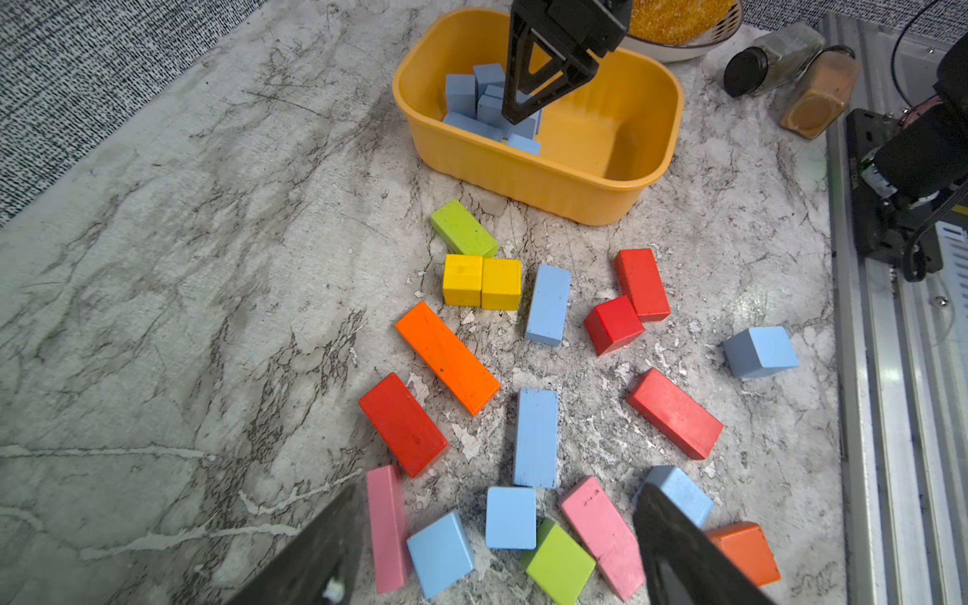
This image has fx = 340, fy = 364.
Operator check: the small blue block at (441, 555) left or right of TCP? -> left
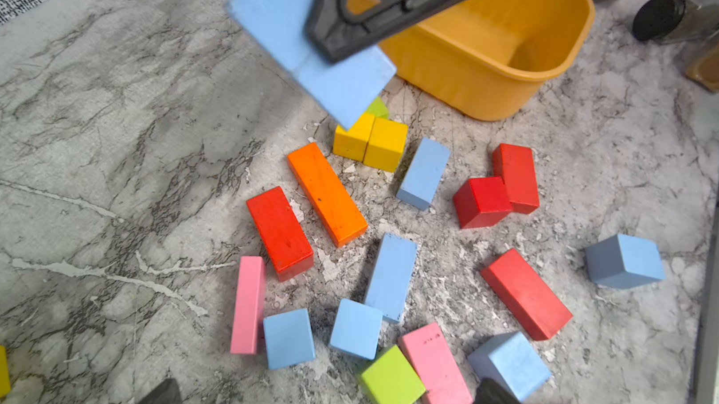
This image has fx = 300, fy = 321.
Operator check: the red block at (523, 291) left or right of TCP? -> right
